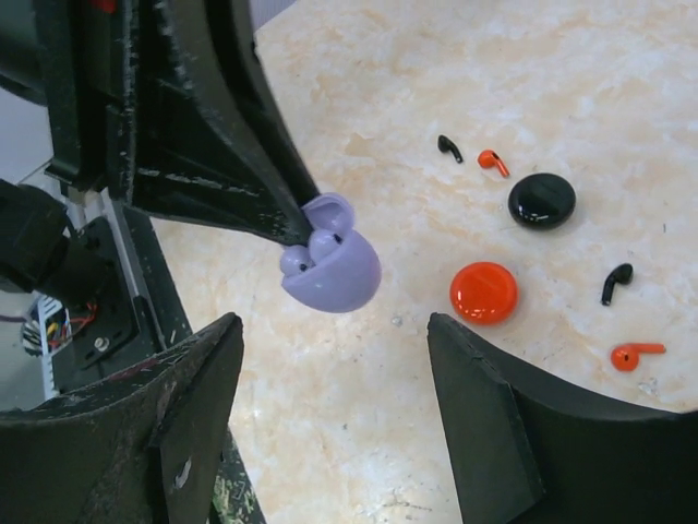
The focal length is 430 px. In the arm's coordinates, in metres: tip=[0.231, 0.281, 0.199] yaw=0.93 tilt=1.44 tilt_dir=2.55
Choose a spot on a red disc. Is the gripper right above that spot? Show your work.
Red disc: pixel (483, 288)
Going straight down, the gripper lands at: (429, 426)
Error right in the picture ≈ 0.052 m
Error up in the picture ≈ 0.087 m
Picture right, in the arm's axes = (cos(yaw), sin(yaw)) = (cos(0.93), sin(0.93)) = (0.598, 0.802)
Picture up, in the arm's axes = (-sin(yaw), cos(yaw)) = (-0.802, 0.598)
Move = error right · picture right + error up · picture up = 0.052 · (0.598, 0.802) + 0.087 · (-0.802, 0.598) = (-0.039, 0.094) m
New position = tip + move = (0.231, 0.281) + (-0.039, 0.094) = (0.192, 0.375) m
Distance to move = √((-0.039)² + 0.094²) = 0.102 m
Lined up (within 0.02 m)? 0.102 ≥ 0.02, so no
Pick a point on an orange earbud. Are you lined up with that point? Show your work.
Orange earbud: pixel (626, 355)
Going straight down, the gripper lands at: (429, 426)
Error right in the picture ≈ 0.132 m
Error up in the picture ≈ 0.032 m
Picture right, in the arm's axes = (cos(yaw), sin(yaw)) = (cos(0.93), sin(0.93)) = (0.598, 0.802)
Picture up, in the arm's axes = (-sin(yaw), cos(yaw)) = (-0.802, 0.598)
Move = error right · picture right + error up · picture up = 0.132 · (0.598, 0.802) + 0.032 · (-0.802, 0.598) = (0.053, 0.125) m
New position = tip + move = (0.231, 0.281) + (0.053, 0.125) = (0.284, 0.406) m
Distance to move = √(0.053² + 0.125²) = 0.136 m
Lined up (within 0.02 m)? 0.136 ≥ 0.02, so no
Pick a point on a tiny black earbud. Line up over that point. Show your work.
Tiny black earbud: pixel (622, 275)
Going straight down, the gripper lands at: (429, 426)
Error right in the picture ≈ 0.144 m
Error up in the picture ≈ 0.086 m
Picture right, in the arm's axes = (cos(yaw), sin(yaw)) = (cos(0.93), sin(0.93)) = (0.598, 0.802)
Picture up, in the arm's axes = (-sin(yaw), cos(yaw)) = (-0.802, 0.598)
Move = error right · picture right + error up · picture up = 0.144 · (0.598, 0.802) + 0.086 · (-0.802, 0.598) = (0.017, 0.167) m
New position = tip + move = (0.231, 0.281) + (0.017, 0.167) = (0.248, 0.448) m
Distance to move = √(0.017² + 0.167²) = 0.168 m
Lined up already (within 0.02 m)? 0.168 ≥ 0.02, so no
